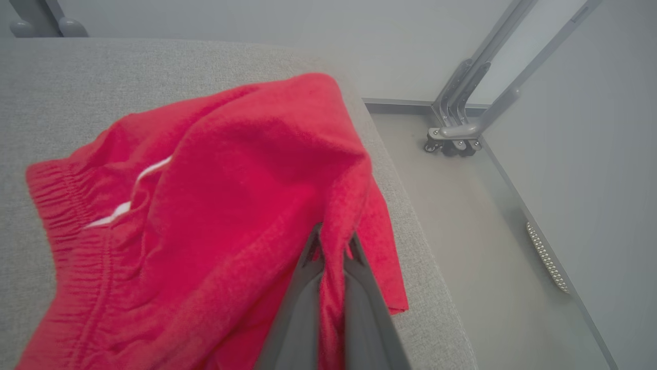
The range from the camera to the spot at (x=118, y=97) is 228 mm.
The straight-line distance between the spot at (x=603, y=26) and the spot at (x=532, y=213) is 422 mm.
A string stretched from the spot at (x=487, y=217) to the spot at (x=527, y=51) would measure 445 mm.
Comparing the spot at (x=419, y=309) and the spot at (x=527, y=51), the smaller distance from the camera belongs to the spot at (x=419, y=309).
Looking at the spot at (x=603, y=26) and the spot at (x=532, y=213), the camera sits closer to the spot at (x=603, y=26).
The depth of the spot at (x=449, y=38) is 628 mm.
